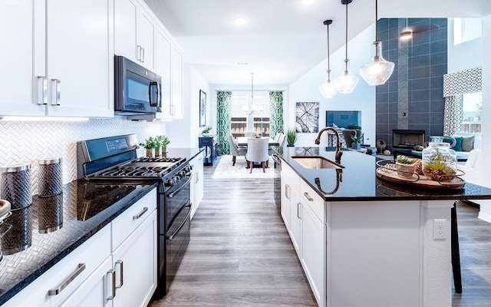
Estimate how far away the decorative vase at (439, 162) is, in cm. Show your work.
Opposite edges: (439, 142), (439, 181)
True size: about 23.4 cm
Size in pixels = 181 - 142 = 39 px
Focal length: about 270 px
Distance from the camera = focal length * true size / size in pixels = 270 * 23.4 / 39 = 162.0 cm
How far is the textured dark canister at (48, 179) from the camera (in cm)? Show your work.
Opposite edges: (50, 158), (50, 196)
True size: about 20.5 cm
Size in pixels = 196 - 158 = 38 px
Distance from the camera = focal length * true size / size in pixels = 270 * 20.5 / 38 = 145.7 cm
